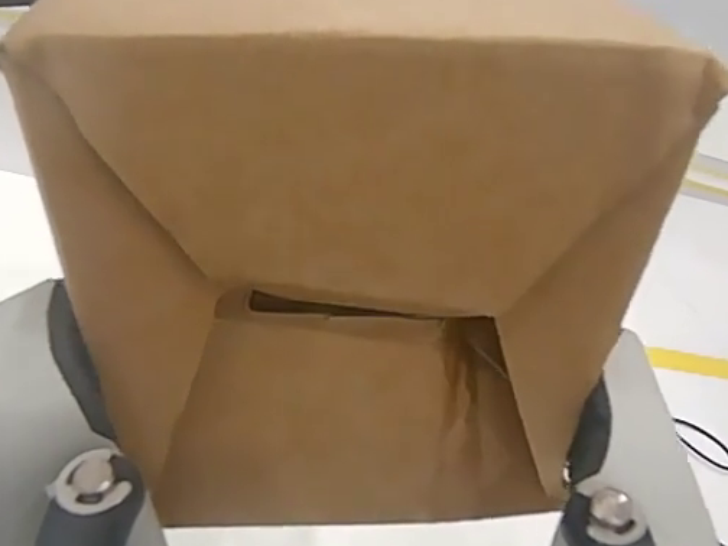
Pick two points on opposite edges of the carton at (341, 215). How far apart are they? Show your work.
Physical size: about 7.5 cm
Endpoints: (50, 222), (670, 208)
Size in the image = sqrt((670 - 50)^2 + (222 - 208)^2) = 620 px
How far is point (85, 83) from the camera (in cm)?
7.1
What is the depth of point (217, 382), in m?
0.10
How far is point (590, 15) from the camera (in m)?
0.08
